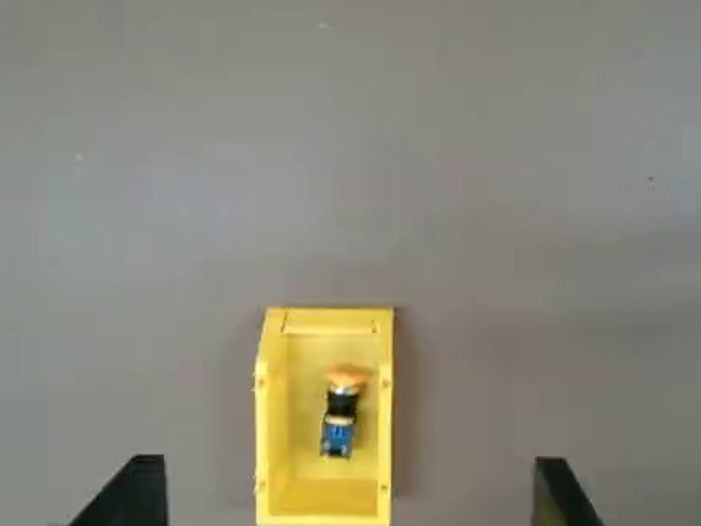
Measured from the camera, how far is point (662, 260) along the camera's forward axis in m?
0.567

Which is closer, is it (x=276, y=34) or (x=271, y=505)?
(x=271, y=505)

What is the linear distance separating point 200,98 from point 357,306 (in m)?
0.242

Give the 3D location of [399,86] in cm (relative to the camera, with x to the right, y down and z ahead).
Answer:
(4.6, -16.1, 57.5)

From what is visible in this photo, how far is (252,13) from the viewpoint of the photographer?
581 millimetres

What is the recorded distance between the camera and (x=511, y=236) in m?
0.577

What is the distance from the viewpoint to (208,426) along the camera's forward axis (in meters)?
0.613

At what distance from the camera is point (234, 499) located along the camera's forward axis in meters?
0.617

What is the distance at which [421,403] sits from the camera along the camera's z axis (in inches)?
23.44

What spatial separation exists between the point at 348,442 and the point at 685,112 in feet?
1.410

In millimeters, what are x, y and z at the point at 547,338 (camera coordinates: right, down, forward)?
(185, 71, 581)

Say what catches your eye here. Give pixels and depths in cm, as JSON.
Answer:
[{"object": "orange-capped bottle", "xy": [338, 411], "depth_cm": 56.7}]

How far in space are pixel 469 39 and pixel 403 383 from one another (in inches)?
12.77

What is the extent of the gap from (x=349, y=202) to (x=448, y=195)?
0.092m

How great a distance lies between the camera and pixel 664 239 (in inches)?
22.27

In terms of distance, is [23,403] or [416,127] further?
[23,403]

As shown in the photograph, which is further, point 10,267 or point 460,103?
point 10,267

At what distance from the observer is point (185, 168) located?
0.596 metres
